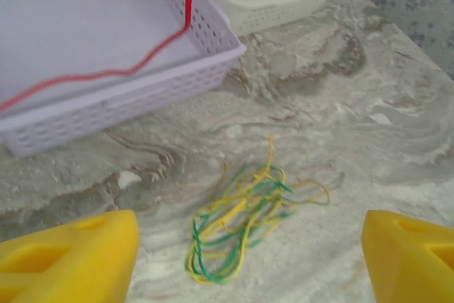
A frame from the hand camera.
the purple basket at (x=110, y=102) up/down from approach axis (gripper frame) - 5.4 cm down
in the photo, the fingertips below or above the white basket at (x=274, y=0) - below
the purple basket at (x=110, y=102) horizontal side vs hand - left
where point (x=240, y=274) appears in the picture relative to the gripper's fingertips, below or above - below
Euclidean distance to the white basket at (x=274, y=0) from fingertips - 34.0 cm
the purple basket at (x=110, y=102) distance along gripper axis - 20.2 cm
